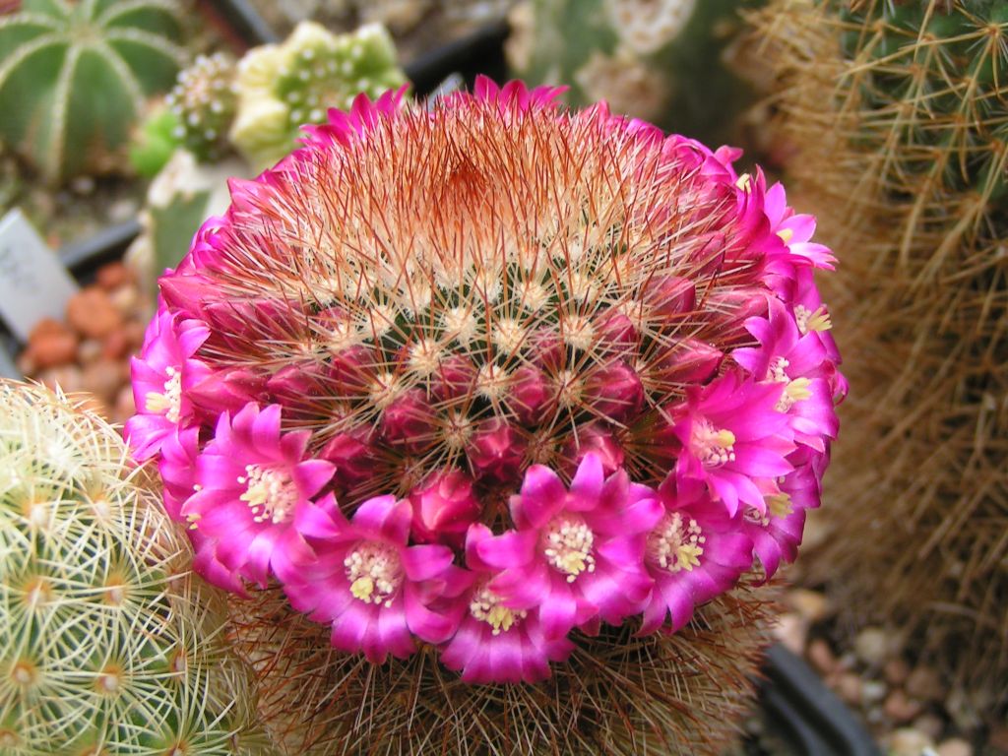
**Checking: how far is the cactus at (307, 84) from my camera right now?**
approx. 275 millimeters

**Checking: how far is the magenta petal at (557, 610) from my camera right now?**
approx. 140 millimeters

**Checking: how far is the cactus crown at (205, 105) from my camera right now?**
approx. 283 millimeters

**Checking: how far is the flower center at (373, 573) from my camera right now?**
approx. 142 millimeters

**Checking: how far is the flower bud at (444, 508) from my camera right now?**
approx. 141 millimeters

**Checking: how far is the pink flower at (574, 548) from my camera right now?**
approx. 140 millimeters

